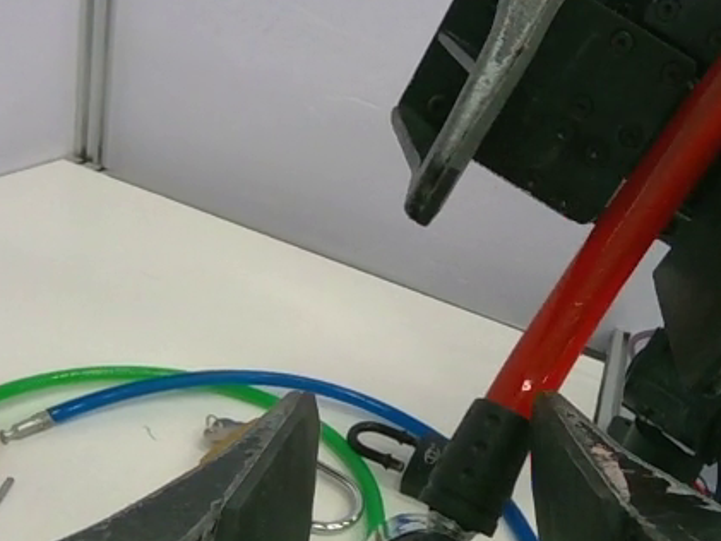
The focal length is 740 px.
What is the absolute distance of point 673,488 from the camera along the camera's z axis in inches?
3.42

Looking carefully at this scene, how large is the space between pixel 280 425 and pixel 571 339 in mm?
68

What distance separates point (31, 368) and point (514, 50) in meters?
0.537

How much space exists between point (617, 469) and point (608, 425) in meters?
0.605

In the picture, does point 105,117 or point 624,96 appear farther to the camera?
point 105,117

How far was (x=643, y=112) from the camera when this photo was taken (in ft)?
0.595

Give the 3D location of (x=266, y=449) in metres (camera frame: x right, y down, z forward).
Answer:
(-0.013, 0.025, 0.105)

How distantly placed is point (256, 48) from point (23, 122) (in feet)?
0.956

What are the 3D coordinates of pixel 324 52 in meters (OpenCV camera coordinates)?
(-0.039, -0.250, 0.870)

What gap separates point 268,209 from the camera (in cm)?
97.4

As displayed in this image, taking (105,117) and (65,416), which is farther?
(105,117)

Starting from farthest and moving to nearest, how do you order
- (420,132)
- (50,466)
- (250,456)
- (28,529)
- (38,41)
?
(38,41) → (50,466) → (28,529) → (420,132) → (250,456)

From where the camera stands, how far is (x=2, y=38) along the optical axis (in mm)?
855

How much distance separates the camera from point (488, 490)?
0.138 metres

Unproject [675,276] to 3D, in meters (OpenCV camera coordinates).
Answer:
(0.075, 0.001, 0.171)

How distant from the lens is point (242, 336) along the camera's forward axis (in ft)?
2.234

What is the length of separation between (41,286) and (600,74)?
0.614 meters

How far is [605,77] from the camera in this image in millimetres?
182

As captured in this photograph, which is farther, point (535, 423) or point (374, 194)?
point (374, 194)

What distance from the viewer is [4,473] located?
0.482 metres

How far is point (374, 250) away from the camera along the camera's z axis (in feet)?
3.086

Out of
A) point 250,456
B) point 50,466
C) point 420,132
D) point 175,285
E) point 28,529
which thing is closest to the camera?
point 250,456

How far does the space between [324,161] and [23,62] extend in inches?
14.06
